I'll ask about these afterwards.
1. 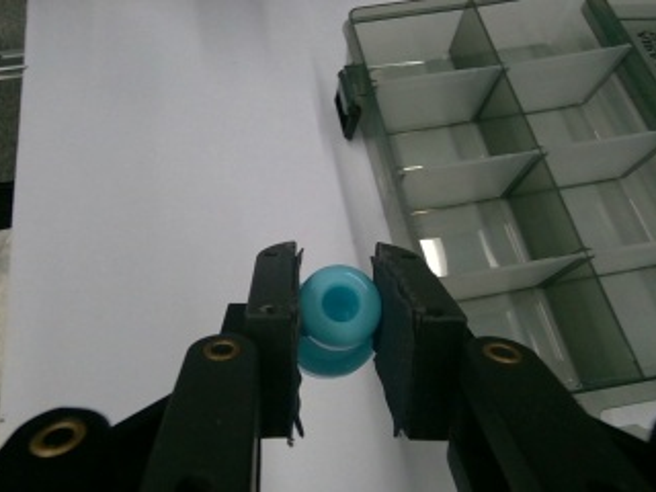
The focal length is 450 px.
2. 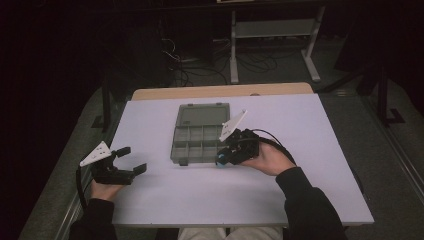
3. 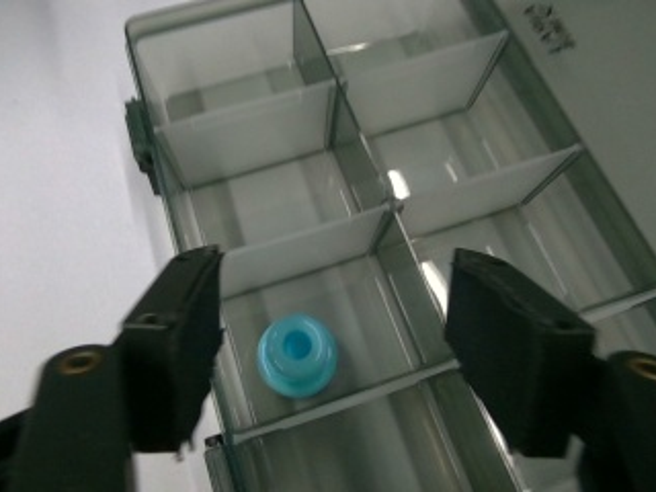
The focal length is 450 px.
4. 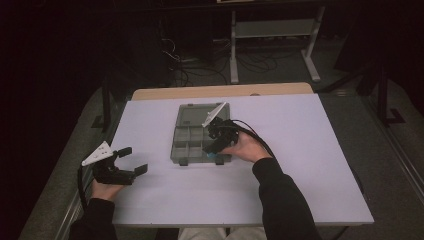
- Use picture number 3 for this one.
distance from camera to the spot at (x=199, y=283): 3.1 inches
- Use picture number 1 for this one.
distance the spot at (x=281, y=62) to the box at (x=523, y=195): 6.1 inches
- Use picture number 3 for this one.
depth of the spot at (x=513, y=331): 2.9 inches
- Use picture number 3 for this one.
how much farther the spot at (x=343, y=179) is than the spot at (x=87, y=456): 5.4 inches
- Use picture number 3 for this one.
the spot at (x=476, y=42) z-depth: 6.2 inches
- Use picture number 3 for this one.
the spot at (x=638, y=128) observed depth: 7.7 inches
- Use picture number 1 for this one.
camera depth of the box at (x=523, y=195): 8.6 inches
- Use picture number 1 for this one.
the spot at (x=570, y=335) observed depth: 7.9 inches
